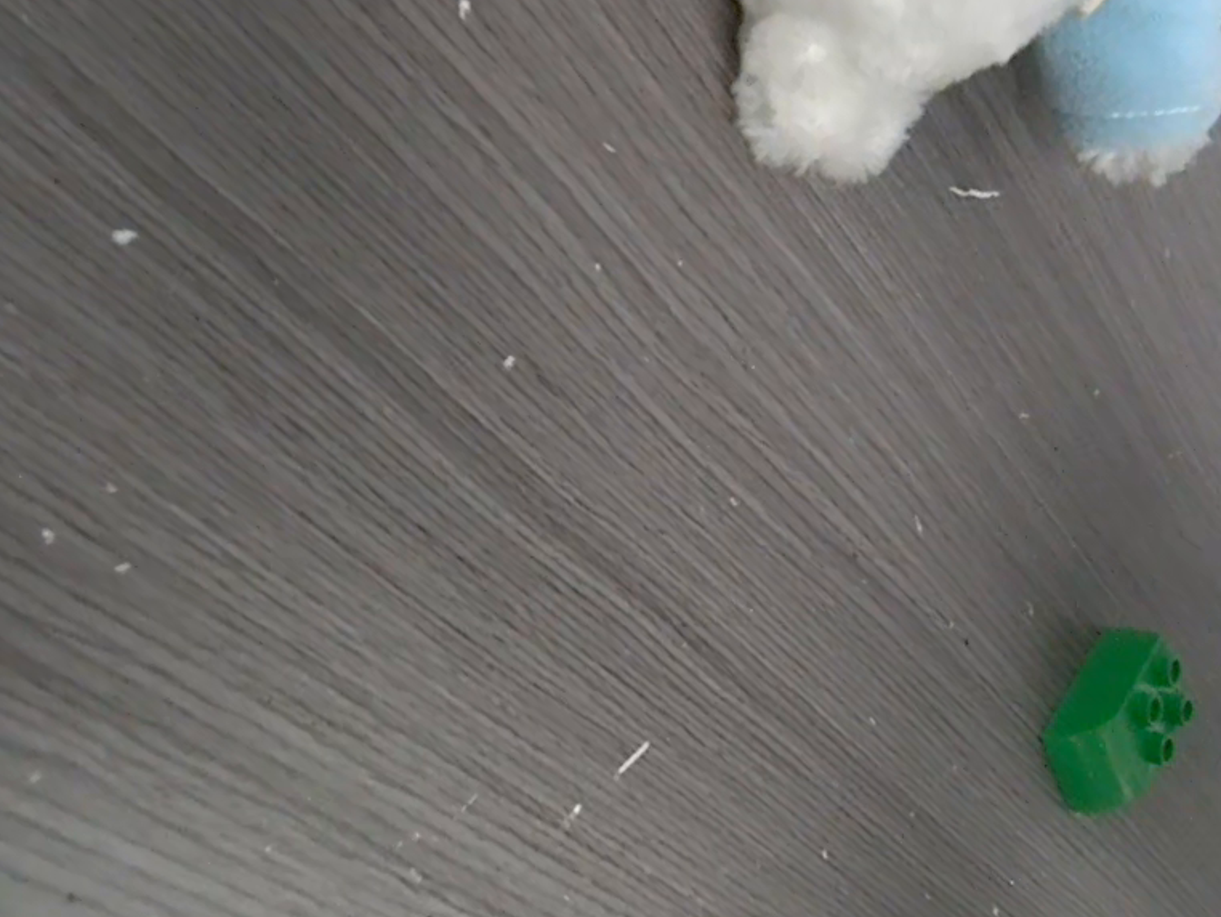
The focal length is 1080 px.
How wide should I open the fingers to get around the loose green brick seen at x=1111, y=725, in centimeters? Reply in plain English.
The real-world width of the loose green brick seen at x=1111, y=725 is close to 3.6 cm.
The loose green brick seen at x=1111, y=725 length, in centimeters? Reply in plain English.
Judging from the image, the loose green brick seen at x=1111, y=725 is about 5.6 cm long.
Can you tell how far the loose green brick seen at x=1111, y=725 is from the camera, in centimeters? Reply in plain English.
From where the picture was taken, the loose green brick seen at x=1111, y=725 is about 31.6 cm away.
